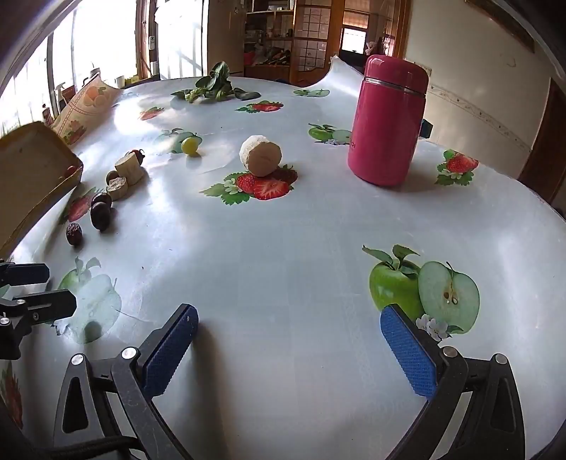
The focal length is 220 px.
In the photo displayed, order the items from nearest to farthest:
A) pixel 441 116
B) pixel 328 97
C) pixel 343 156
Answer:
pixel 343 156
pixel 328 97
pixel 441 116

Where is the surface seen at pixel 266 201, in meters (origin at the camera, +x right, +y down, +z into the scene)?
(-0.019, -0.035, 0.181)

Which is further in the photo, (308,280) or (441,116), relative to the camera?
(441,116)

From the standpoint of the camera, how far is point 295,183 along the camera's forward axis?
7.92 inches

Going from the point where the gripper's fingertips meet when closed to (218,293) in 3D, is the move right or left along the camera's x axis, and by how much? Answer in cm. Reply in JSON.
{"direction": "left", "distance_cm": 4.2}

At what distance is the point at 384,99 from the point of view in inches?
5.78

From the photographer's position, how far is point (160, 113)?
0.34m

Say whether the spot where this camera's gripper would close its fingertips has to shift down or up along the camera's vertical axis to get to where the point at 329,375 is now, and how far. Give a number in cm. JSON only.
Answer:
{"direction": "down", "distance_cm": 2.6}

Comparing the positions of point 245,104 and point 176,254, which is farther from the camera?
point 245,104

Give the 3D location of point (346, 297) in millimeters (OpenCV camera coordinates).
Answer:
(33, 31, 120)

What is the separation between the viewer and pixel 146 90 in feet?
1.28

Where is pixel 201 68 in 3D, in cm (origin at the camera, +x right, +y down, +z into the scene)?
(-62.3, -124.4, 107.8)

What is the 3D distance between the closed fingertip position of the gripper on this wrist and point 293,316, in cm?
1.7

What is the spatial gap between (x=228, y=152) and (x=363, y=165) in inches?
6.53

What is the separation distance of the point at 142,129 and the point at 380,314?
45.5 centimetres

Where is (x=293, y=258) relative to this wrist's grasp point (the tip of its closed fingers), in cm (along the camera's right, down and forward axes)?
(0.1, -2.7, 1.0)

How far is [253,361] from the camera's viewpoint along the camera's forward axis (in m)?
0.09

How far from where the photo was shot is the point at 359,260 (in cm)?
13.9

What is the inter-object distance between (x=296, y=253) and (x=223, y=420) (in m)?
0.11

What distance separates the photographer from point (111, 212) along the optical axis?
0.18 m

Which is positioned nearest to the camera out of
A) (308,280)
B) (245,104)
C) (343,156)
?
(308,280)

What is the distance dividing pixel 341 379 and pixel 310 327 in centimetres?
3.3

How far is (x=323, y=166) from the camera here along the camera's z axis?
228 mm

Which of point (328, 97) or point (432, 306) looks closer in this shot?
point (432, 306)

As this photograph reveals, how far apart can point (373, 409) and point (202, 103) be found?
0.53 metres

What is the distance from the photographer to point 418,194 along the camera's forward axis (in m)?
0.20

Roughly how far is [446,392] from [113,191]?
31.0 centimetres
